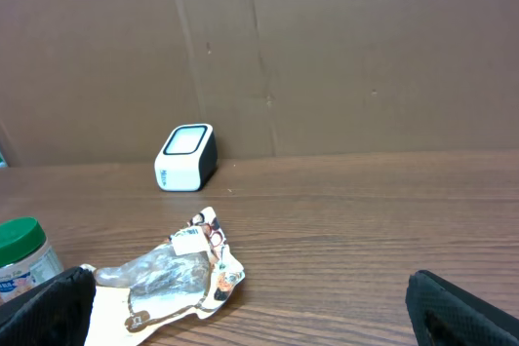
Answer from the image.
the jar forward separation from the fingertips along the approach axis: 19.8 centimetres
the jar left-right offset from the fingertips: Left by 26.7 centimetres
